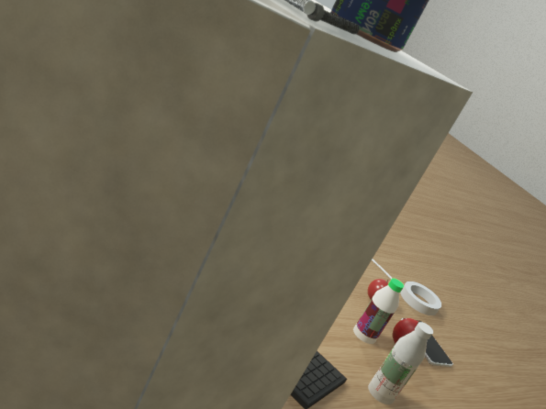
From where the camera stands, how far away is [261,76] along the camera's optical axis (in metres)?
0.353

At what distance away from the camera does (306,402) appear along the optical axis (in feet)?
2.992

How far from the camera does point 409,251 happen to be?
1719mm

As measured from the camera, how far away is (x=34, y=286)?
41.9 cm

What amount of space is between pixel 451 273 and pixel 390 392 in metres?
0.799

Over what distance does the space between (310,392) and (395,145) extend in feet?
1.936

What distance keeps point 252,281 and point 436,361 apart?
0.869 metres

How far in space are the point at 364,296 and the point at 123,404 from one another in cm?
93.8

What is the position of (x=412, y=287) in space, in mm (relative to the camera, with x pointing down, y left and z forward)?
(221, -372, 1461)

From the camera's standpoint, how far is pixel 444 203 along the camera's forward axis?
2.388 meters

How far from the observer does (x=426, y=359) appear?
1.212 m

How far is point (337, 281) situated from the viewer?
548 millimetres

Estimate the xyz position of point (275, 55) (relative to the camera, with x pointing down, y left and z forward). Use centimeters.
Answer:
(-9.4, -0.2, 34.7)

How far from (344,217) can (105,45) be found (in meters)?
0.248

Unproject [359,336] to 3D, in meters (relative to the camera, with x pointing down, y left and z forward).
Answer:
(0.279, -0.183, 1.167)

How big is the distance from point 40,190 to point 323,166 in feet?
0.673

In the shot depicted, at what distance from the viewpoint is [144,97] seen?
359mm

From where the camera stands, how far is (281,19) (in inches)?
13.31
